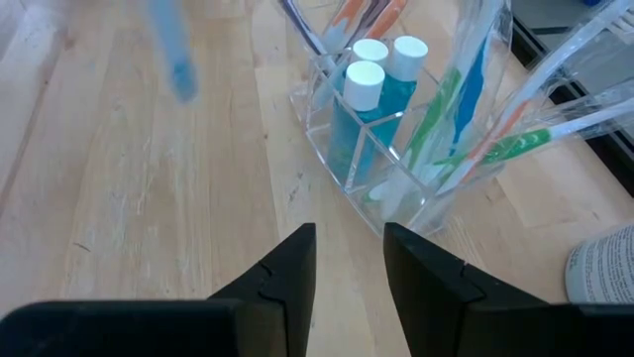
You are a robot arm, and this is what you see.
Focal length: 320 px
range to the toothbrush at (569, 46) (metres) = 0.139
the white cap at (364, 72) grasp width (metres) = 0.021
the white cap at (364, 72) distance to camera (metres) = 0.184
